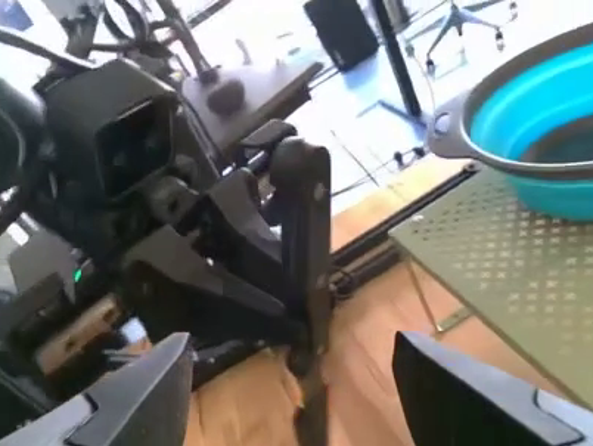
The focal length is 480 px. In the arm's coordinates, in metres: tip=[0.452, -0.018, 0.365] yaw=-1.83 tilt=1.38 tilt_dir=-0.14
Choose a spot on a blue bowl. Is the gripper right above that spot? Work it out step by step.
Blue bowl: pixel (589, 117)
Spot straight below the gripper: below the image
Offset right in the image ≈ 0.220 m
Offset up in the image ≈ 0.339 m
Image right, in the arm's axes = (cos(yaw), sin(yaw)) = (cos(-1.83), sin(-1.83)) = (-0.256, -0.967)
Image up, in the arm's axes = (-sin(yaw), cos(yaw)) = (0.967, -0.256)
Move = offset right * image right + offset up * image up = 0.220 * (-0.256, -0.967) + 0.339 * (0.967, -0.256) = (0.271, -0.300) m
New position = tip + move = (0.452, -0.018) + (0.271, -0.300) = (0.723, -0.318) m
Length of the move = sqrt(0.271^2 + (-0.300)^2) = 0.404 m
Lined up (within 0.02 m)? 0.404 >= 0.02, so no
